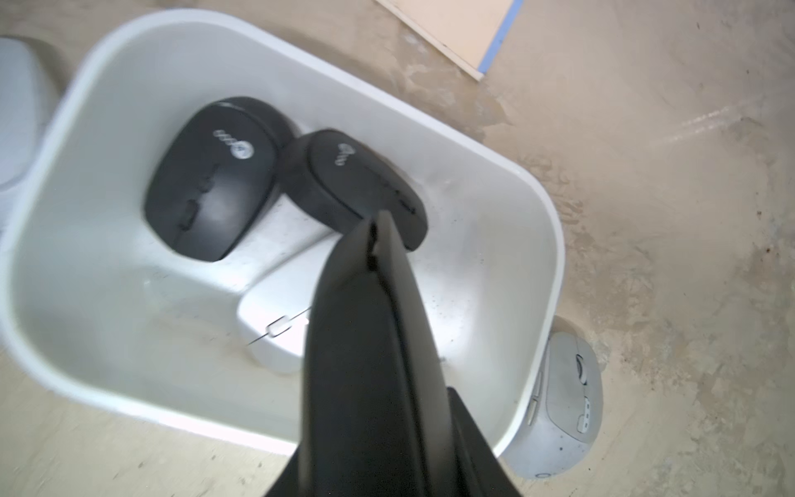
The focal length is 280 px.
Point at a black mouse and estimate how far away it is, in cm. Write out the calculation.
Location: (213, 180)
Edges: (164, 241), (272, 107)
Apparent size = sqrt((272 - 164)^2 + (241 - 107)^2) = 172 px
Physical size ≈ 9.8 cm
Depth = focal length * physical size / apparent size = 280 * 9.8 / 172 = 16.0 cm
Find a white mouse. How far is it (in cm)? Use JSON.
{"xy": [550, 444], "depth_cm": 19.3}
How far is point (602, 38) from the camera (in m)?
0.26
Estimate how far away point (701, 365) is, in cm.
27.6
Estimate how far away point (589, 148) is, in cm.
25.3
